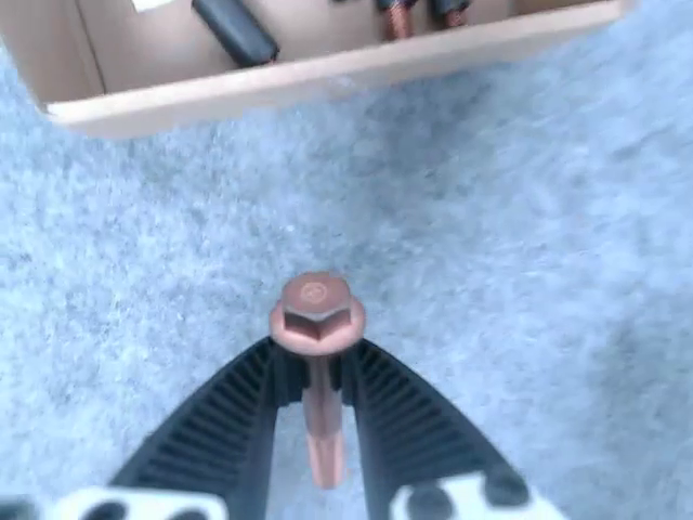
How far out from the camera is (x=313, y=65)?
15.0cm

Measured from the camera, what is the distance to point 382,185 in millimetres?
231

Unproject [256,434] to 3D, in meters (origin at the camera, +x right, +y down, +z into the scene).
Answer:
(-0.016, 0.032, 0.091)

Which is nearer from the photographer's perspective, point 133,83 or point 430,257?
point 133,83

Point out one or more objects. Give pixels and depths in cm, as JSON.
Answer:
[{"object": "copper bolt", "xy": [314, 325], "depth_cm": 11.3}, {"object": "black sleeve", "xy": [235, 27], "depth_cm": 19.1}, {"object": "cardboard box", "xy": [325, 75], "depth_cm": 15.2}]

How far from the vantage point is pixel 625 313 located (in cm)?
26.6

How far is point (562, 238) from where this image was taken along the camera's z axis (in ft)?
0.822

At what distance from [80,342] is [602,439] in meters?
0.281

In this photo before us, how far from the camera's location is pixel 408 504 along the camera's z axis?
0.238 ft

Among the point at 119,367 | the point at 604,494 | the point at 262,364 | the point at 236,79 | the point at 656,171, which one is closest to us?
the point at 262,364

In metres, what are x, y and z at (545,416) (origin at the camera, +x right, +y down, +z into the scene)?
(0.111, 0.086, 0.271)

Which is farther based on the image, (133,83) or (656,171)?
(656,171)

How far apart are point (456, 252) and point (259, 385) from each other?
0.522 ft

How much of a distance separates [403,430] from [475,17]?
0.647ft

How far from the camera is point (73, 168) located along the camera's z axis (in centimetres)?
20.7

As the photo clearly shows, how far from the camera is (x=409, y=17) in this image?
0.699ft

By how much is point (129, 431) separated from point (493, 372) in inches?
7.28

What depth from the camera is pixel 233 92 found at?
0.149 meters
